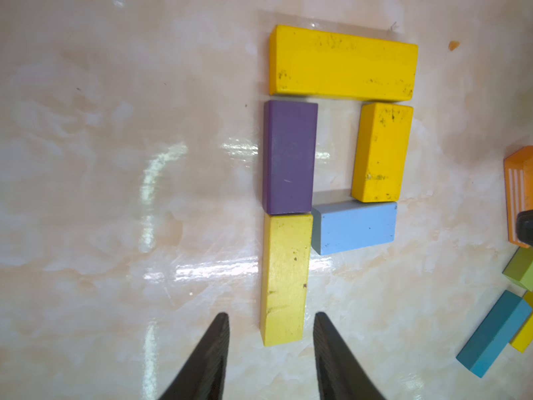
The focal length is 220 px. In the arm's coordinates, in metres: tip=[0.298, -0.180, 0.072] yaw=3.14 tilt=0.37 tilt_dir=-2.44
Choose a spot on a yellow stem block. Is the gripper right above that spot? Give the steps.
Yellow stem block: pixel (283, 277)
Where the gripper would land: (248, 255)
Offset right in the image ≈ 0.020 m
Offset up in the image ≈ -0.010 m
Image right, in the arm's axes = (cos(yaw), sin(yaw)) = (cos(3.14), sin(3.14)) = (-1.000, 0.002)
Image up, in the arm's axes = (-sin(yaw), cos(yaw)) = (-0.002, -1.000)
Move = offset right × image right + offset up × image up = 0.020 × (-1.000, 0.002) + (-0.010) × (-0.002, -1.000) = (-0.020, 0.010) m
New position = tip + move = (0.298, -0.180) + (-0.020, 0.010) = (0.278, -0.170) m
Length of the move = √((-0.020)² + 0.010²) = 0.022 m
Lined up (within 0.02 m)? 0.022 ≥ 0.02, so no
